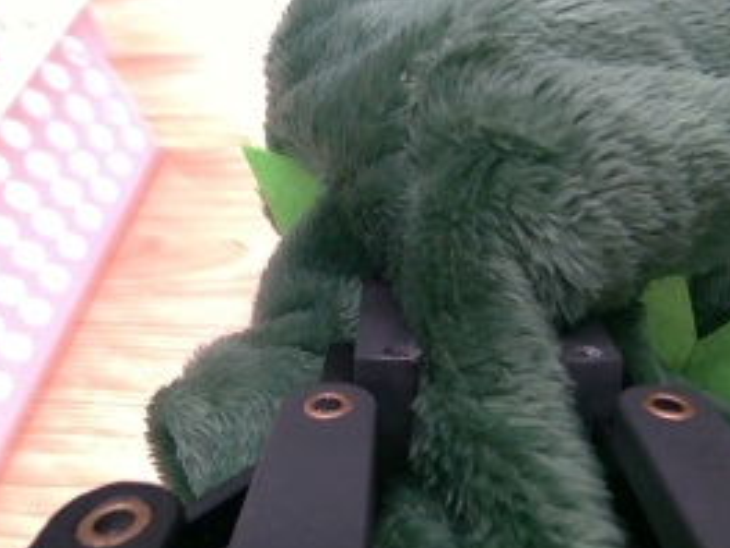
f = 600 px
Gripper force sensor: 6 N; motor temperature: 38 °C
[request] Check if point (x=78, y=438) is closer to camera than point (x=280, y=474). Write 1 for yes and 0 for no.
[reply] 0
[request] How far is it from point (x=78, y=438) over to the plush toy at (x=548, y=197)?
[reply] ~20.6 centimeters
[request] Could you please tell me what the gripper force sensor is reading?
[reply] It reads 6 N.
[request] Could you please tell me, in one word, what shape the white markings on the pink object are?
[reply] Ovals
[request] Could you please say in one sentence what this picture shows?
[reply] A black gripper is at a fuzzy dark green plush item on a light wood-look surface, with a pink and white object off to the left.
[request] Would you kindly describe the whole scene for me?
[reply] A dark green, furry plush item with bright green pointed pieces fills much of the view, and the black jaws of a gripper are around part of it. To the left is a pink object with rows of white oval spots. The surface underneath looks like light wood.
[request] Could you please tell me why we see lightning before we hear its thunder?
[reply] Light travels much faster through air than sound does.
